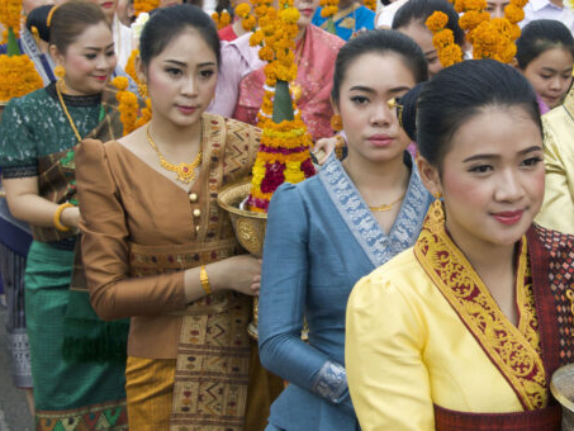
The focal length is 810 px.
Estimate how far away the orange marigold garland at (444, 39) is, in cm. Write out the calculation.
Opposite edges: (434, 12), (454, 64)
True span: about 16.0 cm
Span in pixels = sqrt((454 - 434)^2 + (64 - 12)^2) = 56 px
Distance from the camera = focal length * true span / span in pixels = 810 * 16.0 / 56 = 231.4 cm
